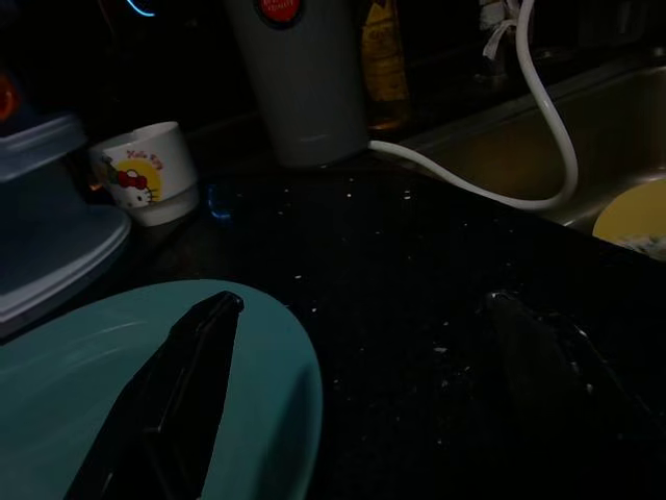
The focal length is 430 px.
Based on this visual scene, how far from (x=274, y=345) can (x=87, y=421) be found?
95 millimetres

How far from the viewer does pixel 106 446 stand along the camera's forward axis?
6.4 cm

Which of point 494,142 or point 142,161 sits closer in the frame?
point 142,161

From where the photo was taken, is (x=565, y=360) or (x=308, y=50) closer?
(x=565, y=360)

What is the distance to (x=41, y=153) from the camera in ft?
0.989

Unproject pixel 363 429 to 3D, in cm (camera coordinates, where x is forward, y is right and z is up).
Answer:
(15.5, 0.9, -6.8)

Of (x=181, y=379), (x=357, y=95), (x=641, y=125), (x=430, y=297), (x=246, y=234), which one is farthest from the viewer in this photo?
(x=641, y=125)

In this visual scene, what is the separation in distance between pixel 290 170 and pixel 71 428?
0.319 metres

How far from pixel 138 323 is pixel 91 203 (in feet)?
0.911

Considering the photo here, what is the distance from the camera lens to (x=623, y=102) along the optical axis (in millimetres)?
601

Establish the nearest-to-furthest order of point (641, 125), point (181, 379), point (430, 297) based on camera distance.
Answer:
point (181, 379), point (430, 297), point (641, 125)

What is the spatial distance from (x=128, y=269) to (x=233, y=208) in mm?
106

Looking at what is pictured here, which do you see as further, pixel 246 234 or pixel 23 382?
pixel 246 234

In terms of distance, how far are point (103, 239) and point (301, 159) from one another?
205mm

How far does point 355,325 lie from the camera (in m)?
0.209

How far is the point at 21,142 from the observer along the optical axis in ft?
0.949

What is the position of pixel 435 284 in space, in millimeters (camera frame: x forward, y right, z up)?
(223, 51, -21)

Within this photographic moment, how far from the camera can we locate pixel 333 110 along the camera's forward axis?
43.2cm

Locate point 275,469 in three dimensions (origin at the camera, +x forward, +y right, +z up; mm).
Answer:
(147, -22, -79)

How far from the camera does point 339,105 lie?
1.424ft

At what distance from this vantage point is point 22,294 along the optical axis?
0.991 feet

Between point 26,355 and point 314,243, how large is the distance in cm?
18.5

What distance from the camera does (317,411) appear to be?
0.510ft
